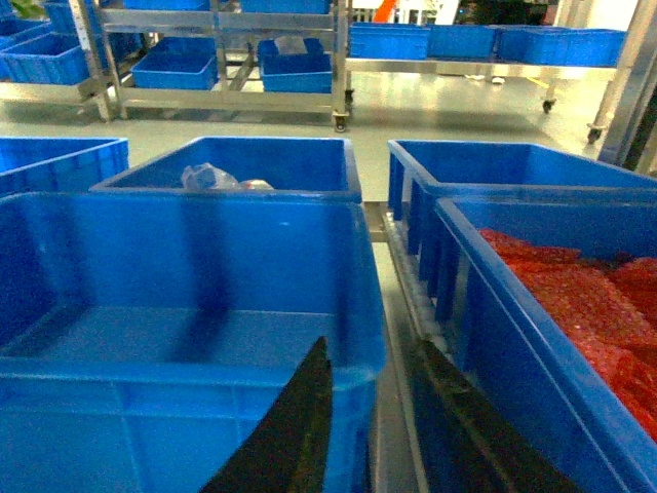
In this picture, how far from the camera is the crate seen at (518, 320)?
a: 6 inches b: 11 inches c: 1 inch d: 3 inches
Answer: b: 11 inches
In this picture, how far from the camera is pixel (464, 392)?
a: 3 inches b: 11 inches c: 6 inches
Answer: a: 3 inches
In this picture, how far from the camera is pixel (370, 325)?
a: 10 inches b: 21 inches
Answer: a: 10 inches
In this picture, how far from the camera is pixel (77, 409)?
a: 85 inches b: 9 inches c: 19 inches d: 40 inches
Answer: b: 9 inches
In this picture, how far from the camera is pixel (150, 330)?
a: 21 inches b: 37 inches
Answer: a: 21 inches
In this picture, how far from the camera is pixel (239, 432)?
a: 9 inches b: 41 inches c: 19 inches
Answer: a: 9 inches
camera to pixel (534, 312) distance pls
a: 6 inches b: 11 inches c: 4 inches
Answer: b: 11 inches
